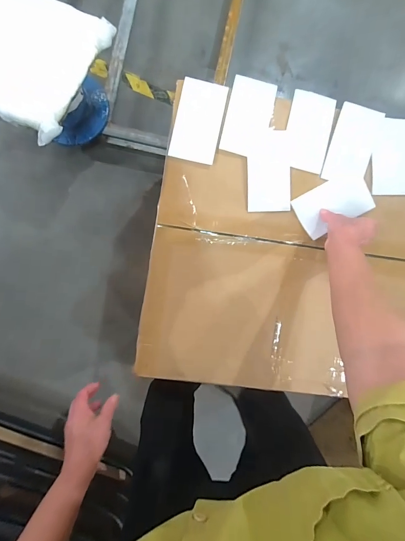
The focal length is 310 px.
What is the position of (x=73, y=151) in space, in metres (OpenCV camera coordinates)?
(-0.451, -0.420, 1.023)

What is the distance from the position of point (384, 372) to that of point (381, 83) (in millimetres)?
1278

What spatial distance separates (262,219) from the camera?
548mm

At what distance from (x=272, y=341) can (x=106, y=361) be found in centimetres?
72.6

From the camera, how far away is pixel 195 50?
41.41 inches

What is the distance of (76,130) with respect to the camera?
34.69 inches

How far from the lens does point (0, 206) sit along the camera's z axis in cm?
104.3

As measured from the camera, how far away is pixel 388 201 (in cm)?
57.8

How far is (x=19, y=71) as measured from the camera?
2.031ft

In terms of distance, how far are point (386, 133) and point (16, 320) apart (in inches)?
43.08

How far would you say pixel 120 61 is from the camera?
2.967ft

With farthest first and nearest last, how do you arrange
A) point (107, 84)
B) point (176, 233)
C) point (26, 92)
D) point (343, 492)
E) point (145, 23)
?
point (145, 23) → point (107, 84) → point (26, 92) → point (176, 233) → point (343, 492)

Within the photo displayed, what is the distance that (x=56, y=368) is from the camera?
1038 mm

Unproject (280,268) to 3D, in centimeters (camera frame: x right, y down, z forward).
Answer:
(14.3, -0.8, 56.0)

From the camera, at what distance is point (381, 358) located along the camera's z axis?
30.5 centimetres

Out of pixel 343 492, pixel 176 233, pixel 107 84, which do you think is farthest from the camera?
pixel 107 84

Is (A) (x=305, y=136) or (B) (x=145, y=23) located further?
(B) (x=145, y=23)

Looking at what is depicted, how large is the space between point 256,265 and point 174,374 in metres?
0.235

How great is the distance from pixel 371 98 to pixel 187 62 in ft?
2.367

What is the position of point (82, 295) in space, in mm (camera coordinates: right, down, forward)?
(-416, 75, 1078)

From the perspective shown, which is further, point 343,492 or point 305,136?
point 305,136

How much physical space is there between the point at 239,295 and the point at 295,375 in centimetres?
17.6

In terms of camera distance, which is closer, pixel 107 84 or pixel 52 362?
pixel 107 84
